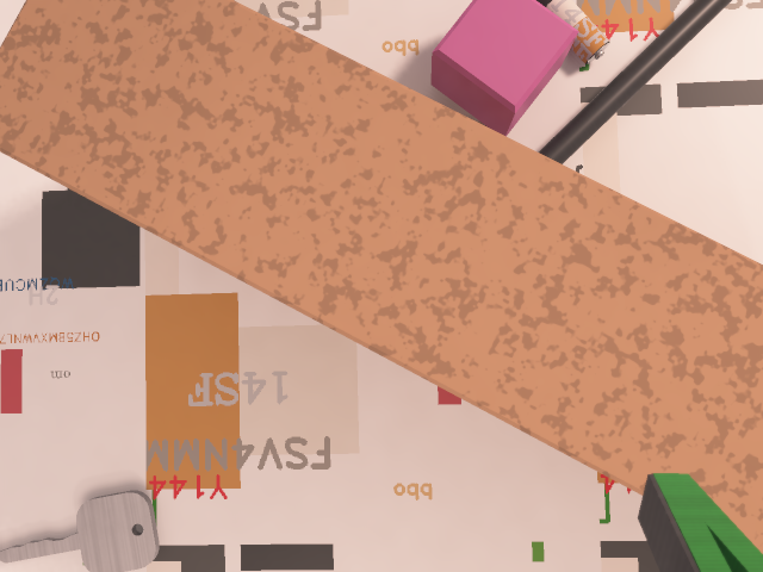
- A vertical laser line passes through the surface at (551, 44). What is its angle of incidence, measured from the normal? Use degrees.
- 0°
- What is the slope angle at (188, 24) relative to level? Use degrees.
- 0°
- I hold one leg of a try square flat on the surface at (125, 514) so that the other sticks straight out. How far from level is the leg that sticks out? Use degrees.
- 90°
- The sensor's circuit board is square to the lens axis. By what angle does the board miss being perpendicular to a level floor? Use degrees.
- 85°
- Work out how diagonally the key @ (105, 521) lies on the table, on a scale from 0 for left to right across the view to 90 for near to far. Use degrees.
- 11°
